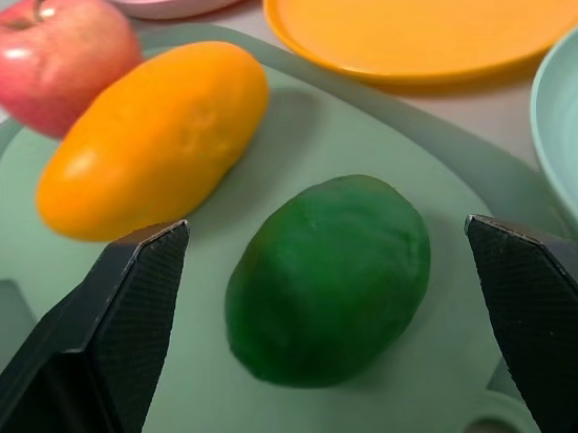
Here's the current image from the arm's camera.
point 505,233/point 469,412 closer to camera = point 505,233
point 505,233 → point 574,56 length (cm) = 13.8
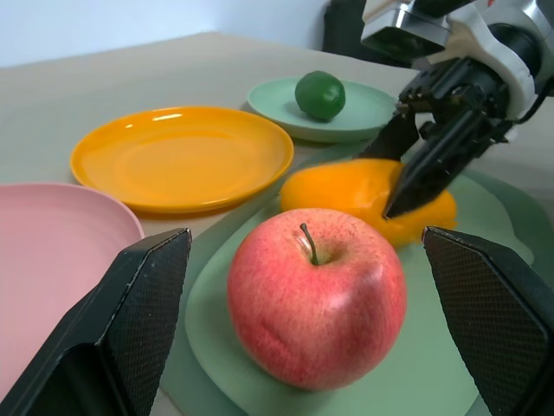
point 9,288/point 475,364 closer to camera = point 475,364
point 340,92 → point 398,22 length (cm) = 18.8
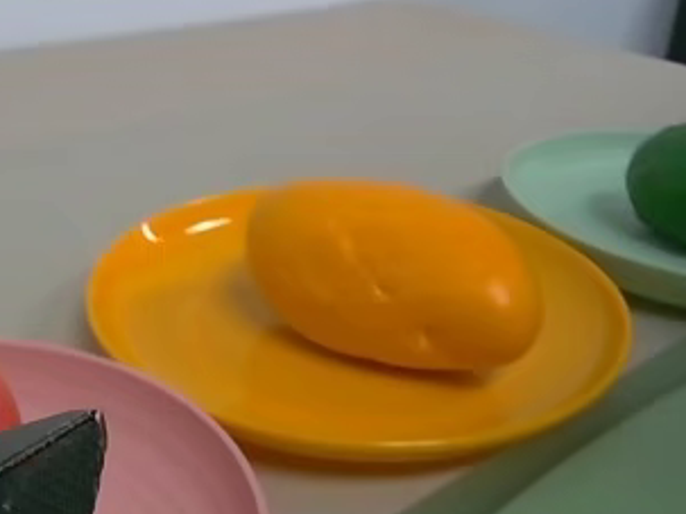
point 684,134/point 614,458 closer to camera = point 614,458
point 84,485 → point 614,458 length (cm) = 20.1
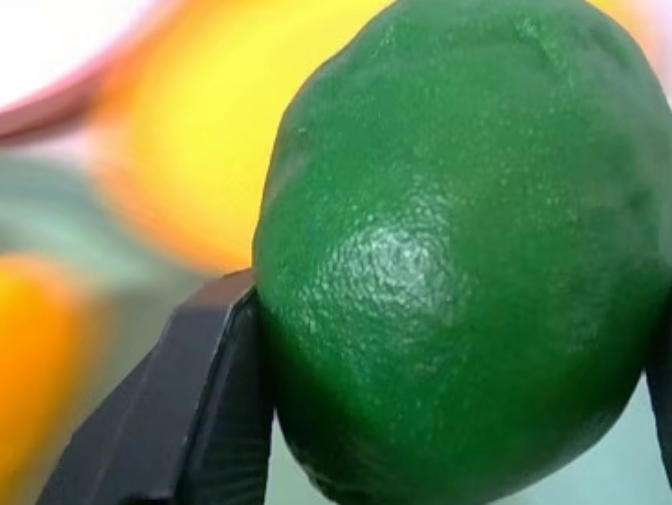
point 138,415/point 474,0 closer to camera = point 138,415
point 289,232 → point 465,307 length (cm) = 2.3
